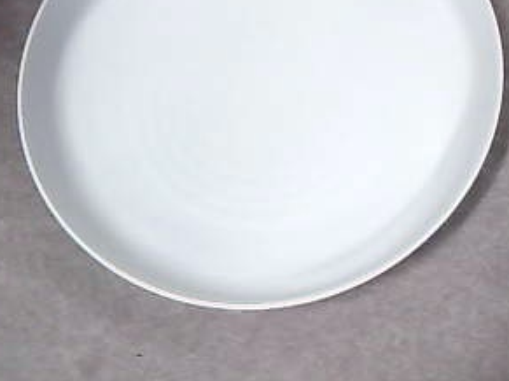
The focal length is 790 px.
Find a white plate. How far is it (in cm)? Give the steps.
Position in the image: (261, 69)
Opposite edges: (20, 94), (501, 94)
Size in the image = 501 - 20 = 481 px
Physical size ~ 18.6 cm
Depth = focal length * physical size / size in the image = 790 * 18.6 / 481 = 30.5 cm
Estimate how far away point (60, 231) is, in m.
0.314
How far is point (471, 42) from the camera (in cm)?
30.7
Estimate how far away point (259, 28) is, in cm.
32.5
